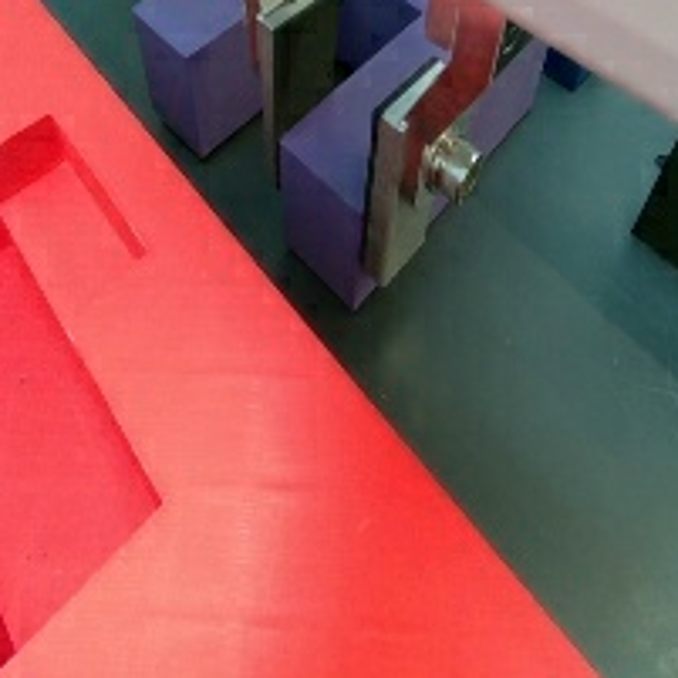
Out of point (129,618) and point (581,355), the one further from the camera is point (581,355).
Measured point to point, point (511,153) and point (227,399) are 14.3 centimeters apart.
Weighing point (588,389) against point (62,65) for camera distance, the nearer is point (62,65).
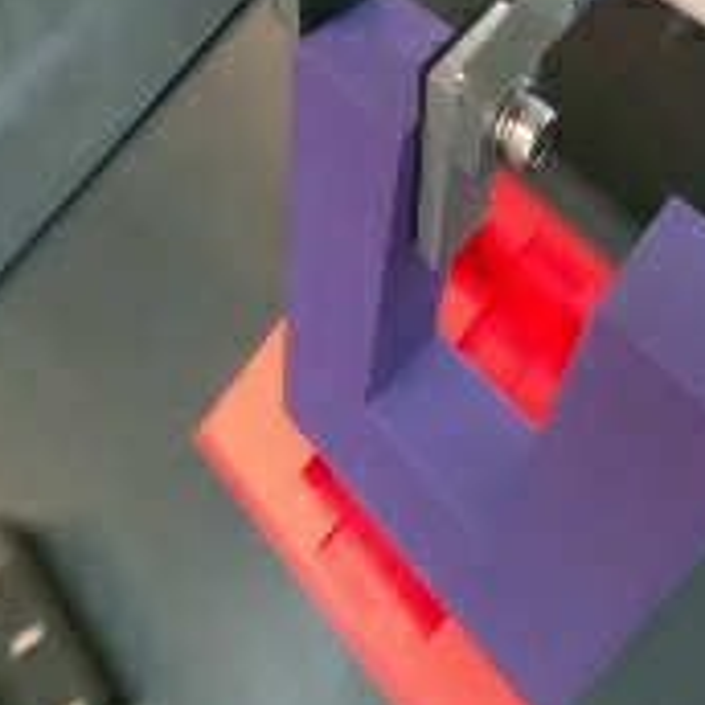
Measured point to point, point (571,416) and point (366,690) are 32.6 centimeters apart.
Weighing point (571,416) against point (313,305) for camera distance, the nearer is point (571,416).
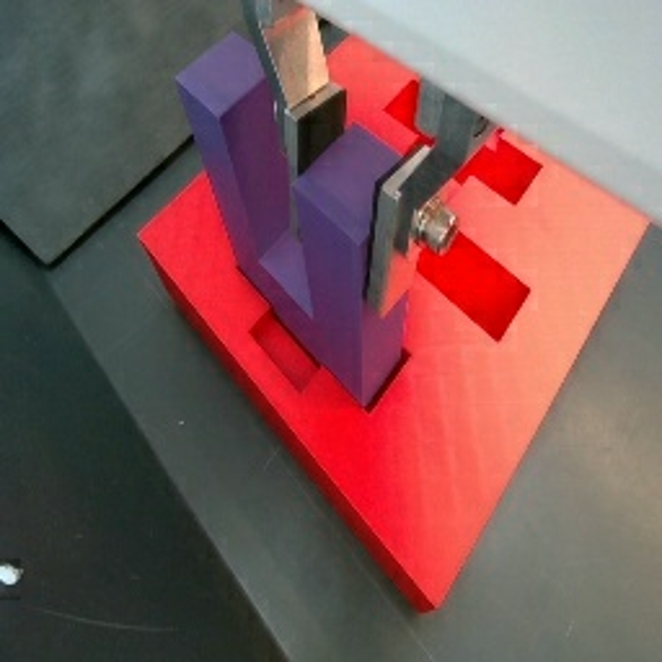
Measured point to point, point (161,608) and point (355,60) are 29.3 centimeters apart.
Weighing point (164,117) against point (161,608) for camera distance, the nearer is point (161,608).
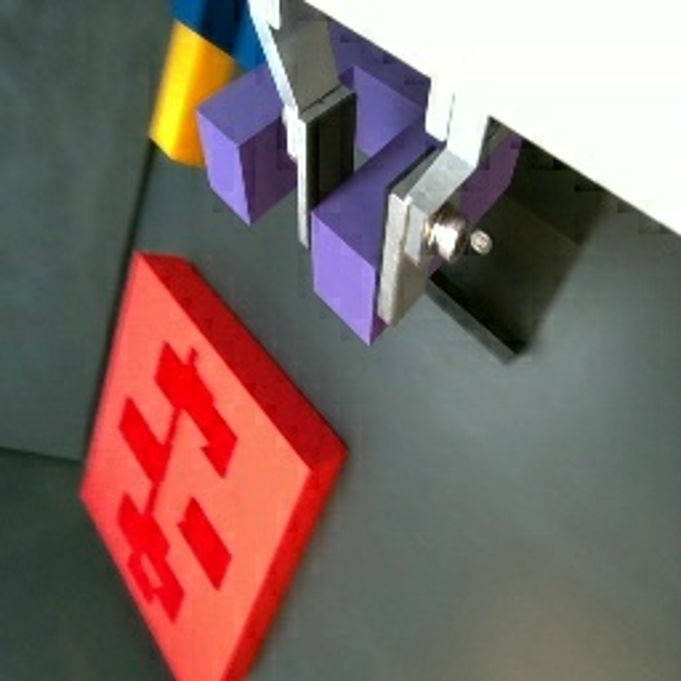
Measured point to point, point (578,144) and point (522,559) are 24.9 centimeters apart.
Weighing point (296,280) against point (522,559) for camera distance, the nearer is point (522,559).
